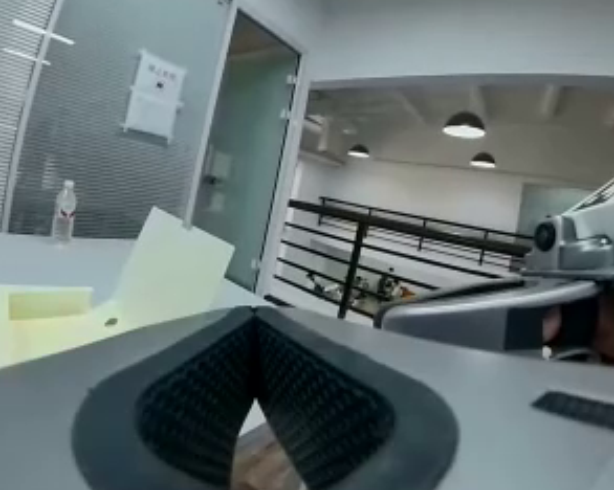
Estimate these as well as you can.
[request] Hey, which is nearer the camera, the spot at 476,202 or the spot at 198,149? Use a full sentence.
[reply] Of the spot at 476,202 and the spot at 198,149, the camera is closer to the spot at 198,149.
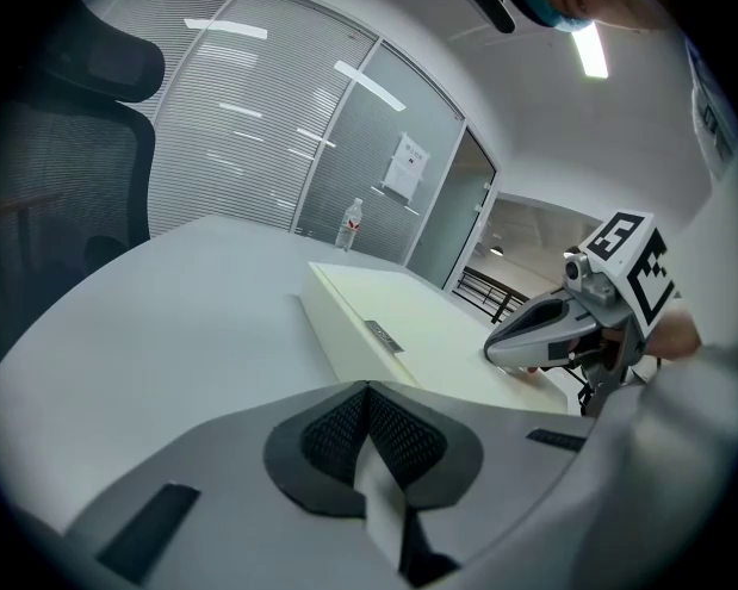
[request] Hey, which is nearer the camera, the spot at 526,329 or the spot at 419,153? Use a full sentence.
[reply] Of the spot at 526,329 and the spot at 419,153, the camera is closer to the spot at 526,329.
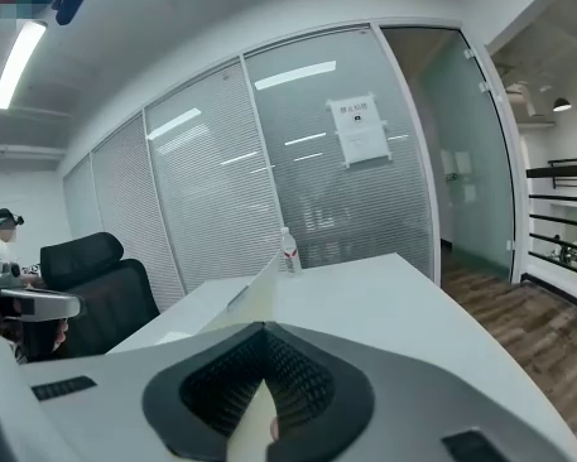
[request] Hey, which is nearer the camera, the spot at 110,158 or the spot at 313,311? Use a full sentence.
[reply] Of the spot at 110,158 and the spot at 313,311, the camera is closer to the spot at 313,311.
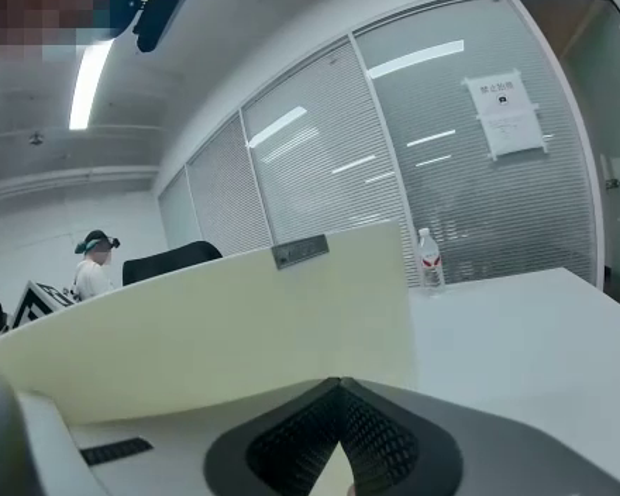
[request] Hey, which is nearer the camera, the spot at 444,240 or the spot at 200,196? Use a full sentence.
[reply] Of the spot at 444,240 and the spot at 200,196, the camera is closer to the spot at 444,240.
